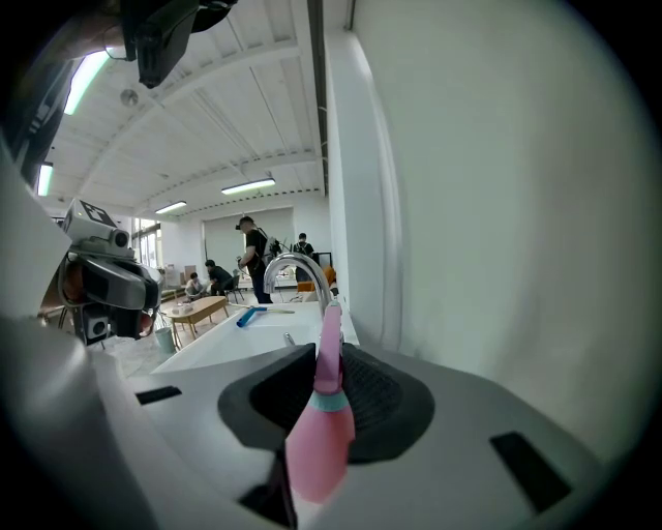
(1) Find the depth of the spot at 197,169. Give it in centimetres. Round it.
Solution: Approximately 201 centimetres.
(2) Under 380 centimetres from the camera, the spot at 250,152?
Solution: Yes.
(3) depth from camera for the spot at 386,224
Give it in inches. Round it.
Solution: Approximately 19 inches.
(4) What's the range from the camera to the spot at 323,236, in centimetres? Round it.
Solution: Approximately 386 centimetres.
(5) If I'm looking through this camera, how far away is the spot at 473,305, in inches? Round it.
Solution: Approximately 8 inches.
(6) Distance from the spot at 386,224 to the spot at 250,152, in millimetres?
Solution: Approximately 2690 millimetres.
